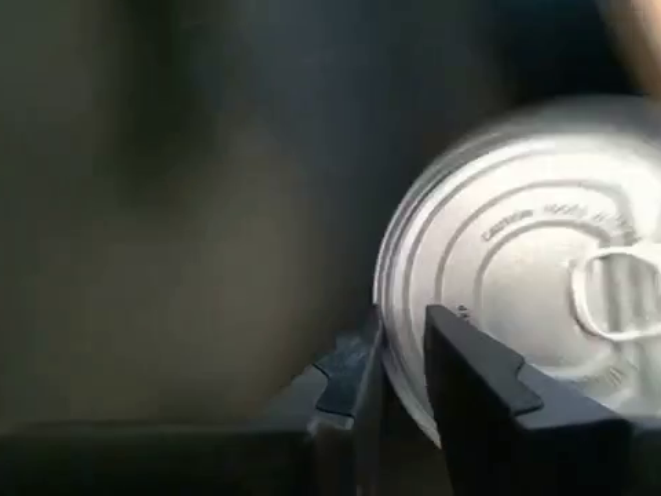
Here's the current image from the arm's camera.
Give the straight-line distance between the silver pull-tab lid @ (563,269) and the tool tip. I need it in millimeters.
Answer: Something like 42mm.
